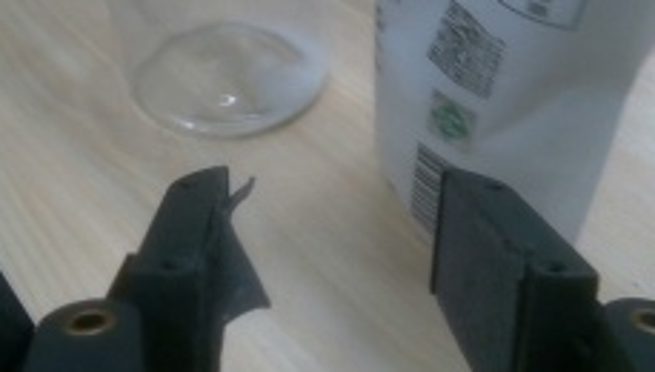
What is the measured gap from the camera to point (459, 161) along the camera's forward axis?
0.493ft

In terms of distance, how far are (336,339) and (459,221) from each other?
84 mm

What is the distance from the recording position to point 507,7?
124 millimetres

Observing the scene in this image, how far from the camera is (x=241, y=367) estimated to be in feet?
0.528

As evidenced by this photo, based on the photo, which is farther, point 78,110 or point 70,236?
point 78,110

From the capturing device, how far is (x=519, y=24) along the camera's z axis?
0.123 metres

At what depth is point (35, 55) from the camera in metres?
0.249

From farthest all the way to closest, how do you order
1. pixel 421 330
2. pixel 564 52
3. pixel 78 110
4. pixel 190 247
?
pixel 78 110 → pixel 421 330 → pixel 564 52 → pixel 190 247

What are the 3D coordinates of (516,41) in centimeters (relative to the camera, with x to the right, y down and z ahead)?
(3.7, -2.8, 12.5)

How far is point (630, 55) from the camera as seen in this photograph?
0.399 ft

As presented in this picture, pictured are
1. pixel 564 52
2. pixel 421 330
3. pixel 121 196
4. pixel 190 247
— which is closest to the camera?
pixel 190 247

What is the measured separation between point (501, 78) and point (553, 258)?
6.3 centimetres

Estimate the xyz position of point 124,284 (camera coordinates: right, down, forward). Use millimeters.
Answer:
(-24, 12, 71)

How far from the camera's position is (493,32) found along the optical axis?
128mm

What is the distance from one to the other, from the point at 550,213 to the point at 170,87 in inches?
4.90

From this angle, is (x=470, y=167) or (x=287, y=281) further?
(x=287, y=281)

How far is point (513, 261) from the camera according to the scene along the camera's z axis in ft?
0.253

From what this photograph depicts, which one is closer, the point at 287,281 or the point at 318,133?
the point at 287,281

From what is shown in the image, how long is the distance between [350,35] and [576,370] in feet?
0.679

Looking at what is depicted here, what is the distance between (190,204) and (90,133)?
15.0cm

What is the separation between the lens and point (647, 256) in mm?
193

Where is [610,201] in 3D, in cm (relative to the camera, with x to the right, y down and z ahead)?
(9.0, 0.5, 20.7)
